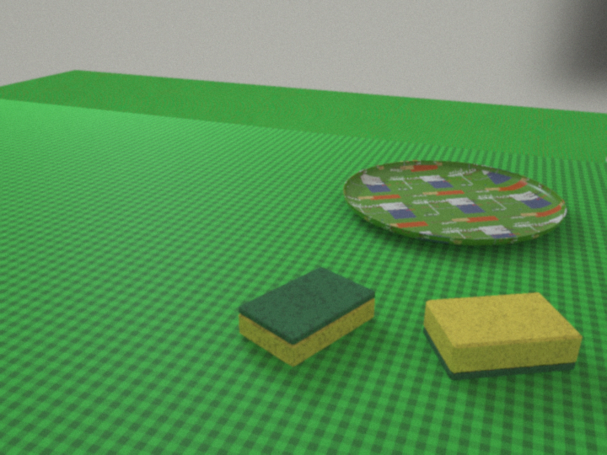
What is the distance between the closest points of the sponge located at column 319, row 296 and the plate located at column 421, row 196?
13.0 centimetres
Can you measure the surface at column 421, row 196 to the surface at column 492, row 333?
33.9 centimetres
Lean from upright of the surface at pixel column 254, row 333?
0 deg
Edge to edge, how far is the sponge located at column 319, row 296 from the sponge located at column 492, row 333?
4.3 centimetres
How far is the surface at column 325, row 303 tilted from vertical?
90 deg
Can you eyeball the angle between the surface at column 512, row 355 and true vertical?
0 deg
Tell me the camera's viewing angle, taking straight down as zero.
66 deg
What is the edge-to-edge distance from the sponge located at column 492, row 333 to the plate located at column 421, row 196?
12.2 centimetres
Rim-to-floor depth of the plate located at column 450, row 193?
1.5 centimetres
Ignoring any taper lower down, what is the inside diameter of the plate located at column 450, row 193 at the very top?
26.0 centimetres
